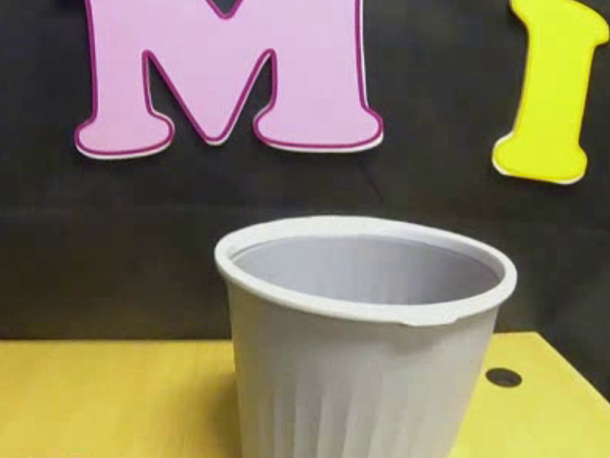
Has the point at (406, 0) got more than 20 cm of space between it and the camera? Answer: Yes
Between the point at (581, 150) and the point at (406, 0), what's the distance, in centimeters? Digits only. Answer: 27.5
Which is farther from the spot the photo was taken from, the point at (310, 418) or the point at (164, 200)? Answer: point at (164, 200)
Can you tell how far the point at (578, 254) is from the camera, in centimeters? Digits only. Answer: 58.1
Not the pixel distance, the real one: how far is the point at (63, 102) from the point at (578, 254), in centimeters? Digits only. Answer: 64.8
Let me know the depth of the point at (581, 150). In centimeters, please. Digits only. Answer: 53.8
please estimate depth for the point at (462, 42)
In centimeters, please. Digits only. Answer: 50.2
